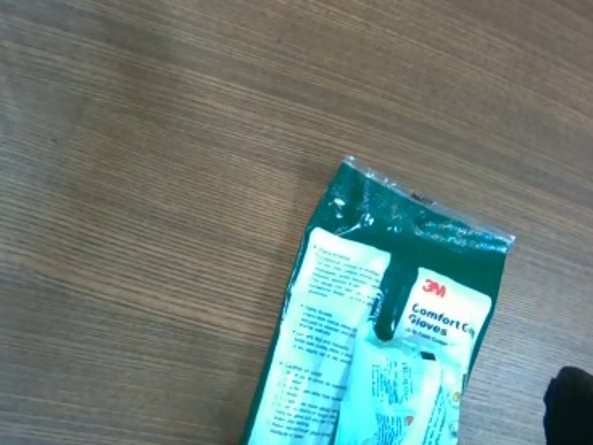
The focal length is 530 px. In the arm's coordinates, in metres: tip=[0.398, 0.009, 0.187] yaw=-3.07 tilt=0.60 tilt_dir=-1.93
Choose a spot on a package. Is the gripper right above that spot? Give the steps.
Package: pixel (398, 265)
Where the gripper would land: (172, 304)
Gap right in the picture ≈ 0.132 m
Gap up in the picture ≈ 0.024 m
Picture right, in the arm's axes = (cos(yaw), sin(yaw)) = (cos(-3.07), sin(-3.07)) = (-0.997, -0.072)
Picture up, in the arm's axes = (-sin(yaw), cos(yaw)) = (0.072, -0.997)
Move = gap right × picture right + gap up × picture up = 0.132 × (-0.997, -0.072) + 0.024 × (0.072, -0.997) = (-0.130, -0.033) m
New position = tip + move = (0.398, 0.009) + (-0.130, -0.033) = (0.268, -0.024) m
Distance to move = √((-0.130)² + (-0.033)²) = 0.134 m
Lined up (within 0.02 m)? 0.134 ≥ 0.02, so no
